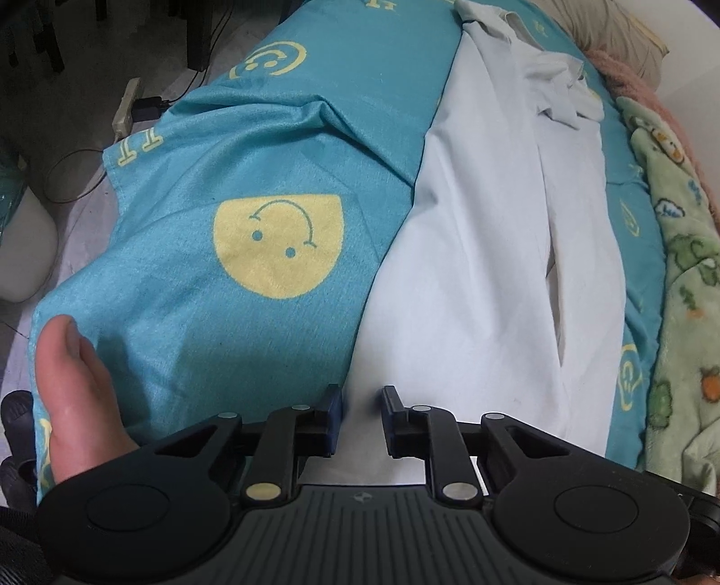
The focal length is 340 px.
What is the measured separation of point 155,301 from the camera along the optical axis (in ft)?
0.493

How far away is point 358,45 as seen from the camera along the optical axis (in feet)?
0.815

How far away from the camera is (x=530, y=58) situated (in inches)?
12.59

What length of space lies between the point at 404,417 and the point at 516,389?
11.0 centimetres

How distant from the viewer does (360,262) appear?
0.603 ft

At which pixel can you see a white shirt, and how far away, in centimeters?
(486,252), 19.9 centimeters

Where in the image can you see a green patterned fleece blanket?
[680, 279]

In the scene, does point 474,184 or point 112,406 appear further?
point 474,184

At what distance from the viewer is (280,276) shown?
0.171 metres

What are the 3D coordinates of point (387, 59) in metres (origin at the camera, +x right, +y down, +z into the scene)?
(0.023, -0.244, 0.253)

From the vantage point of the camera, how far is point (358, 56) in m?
0.243

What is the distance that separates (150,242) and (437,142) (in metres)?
0.201

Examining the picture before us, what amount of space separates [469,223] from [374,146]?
0.261ft

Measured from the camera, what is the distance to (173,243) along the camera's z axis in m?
0.150

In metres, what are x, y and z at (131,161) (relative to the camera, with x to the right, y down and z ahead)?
(-0.165, -0.109, 0.179)

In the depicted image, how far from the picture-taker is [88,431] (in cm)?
8.5

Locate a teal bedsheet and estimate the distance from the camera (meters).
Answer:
(252,171), 0.181 meters

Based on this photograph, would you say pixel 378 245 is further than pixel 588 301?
No

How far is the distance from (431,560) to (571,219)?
0.301 meters

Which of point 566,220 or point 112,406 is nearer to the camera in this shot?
point 112,406
